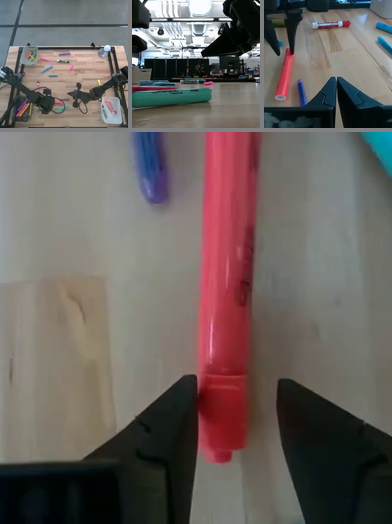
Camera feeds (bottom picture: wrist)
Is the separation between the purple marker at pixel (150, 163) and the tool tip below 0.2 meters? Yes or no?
Yes.
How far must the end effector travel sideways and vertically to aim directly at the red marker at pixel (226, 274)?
Left by 0.005 meters and up by 0.035 meters.
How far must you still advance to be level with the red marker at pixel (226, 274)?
0.007 meters.
